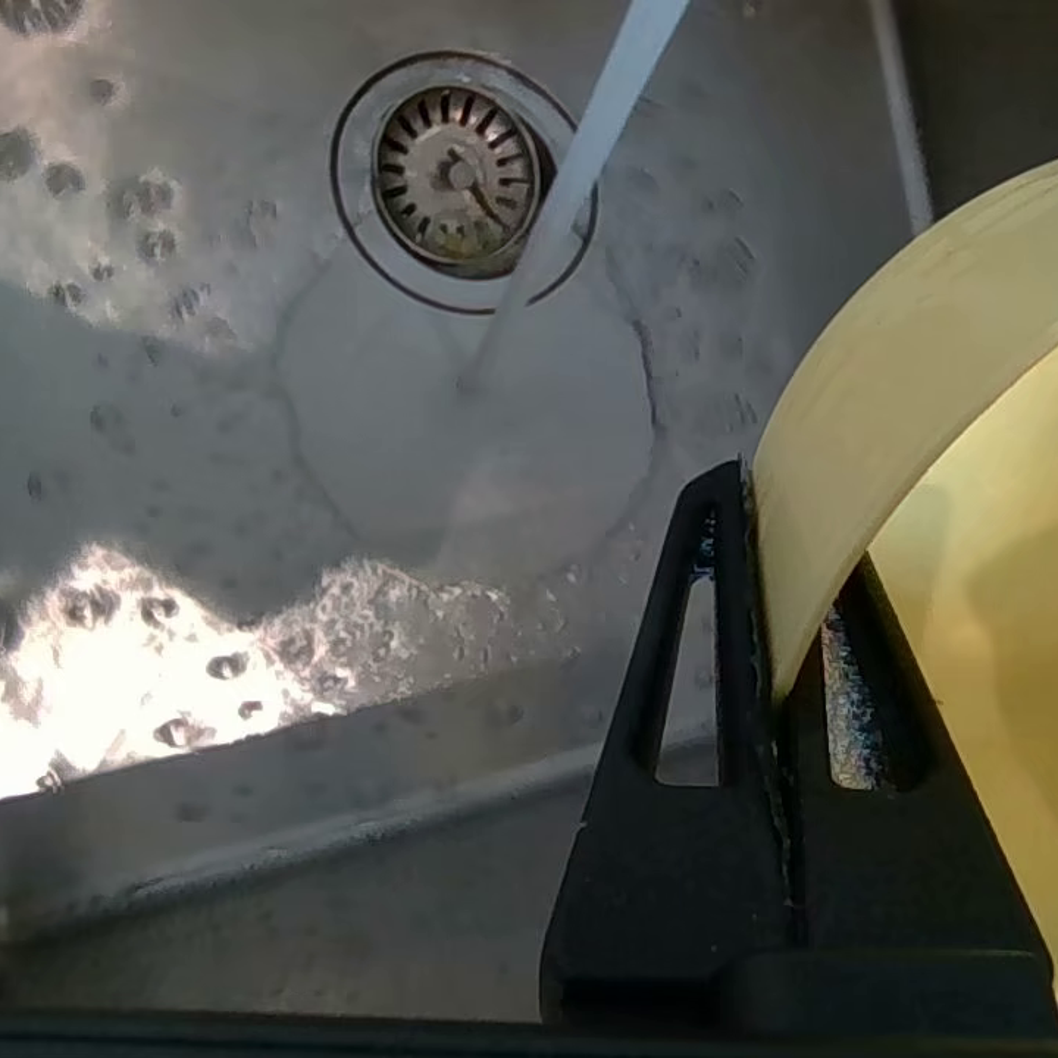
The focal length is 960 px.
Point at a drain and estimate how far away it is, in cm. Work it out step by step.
Location: (459, 163)
Edges: (424, 259), (488, 96)
Span in pixels = sqrt((488 - 424)^2 + (259 - 96)^2) = 175 px
Physical span: about 8.2 cm
Depth = focal length * physical span / span in pixels = 960 * 8.2 / 175 = 45.0 cm
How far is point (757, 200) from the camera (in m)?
0.466
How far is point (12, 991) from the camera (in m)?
0.325
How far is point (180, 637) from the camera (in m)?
0.378
